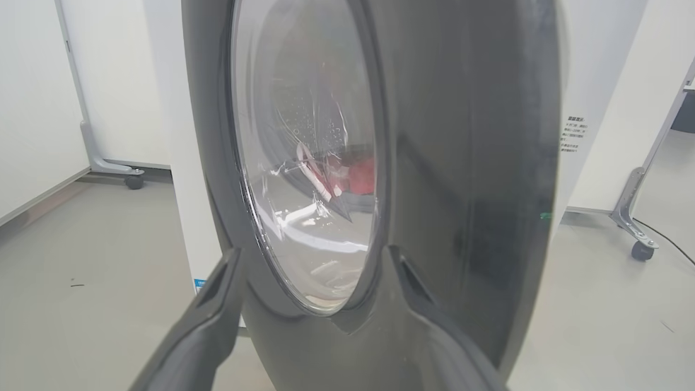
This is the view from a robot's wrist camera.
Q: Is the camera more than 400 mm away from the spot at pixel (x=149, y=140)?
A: yes
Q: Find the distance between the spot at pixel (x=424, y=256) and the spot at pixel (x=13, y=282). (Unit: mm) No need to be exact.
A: roughly 769 mm
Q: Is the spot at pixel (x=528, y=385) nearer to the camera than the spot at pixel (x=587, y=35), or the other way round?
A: the spot at pixel (x=587, y=35)
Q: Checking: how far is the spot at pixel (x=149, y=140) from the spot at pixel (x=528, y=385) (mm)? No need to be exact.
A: roughly 917 mm
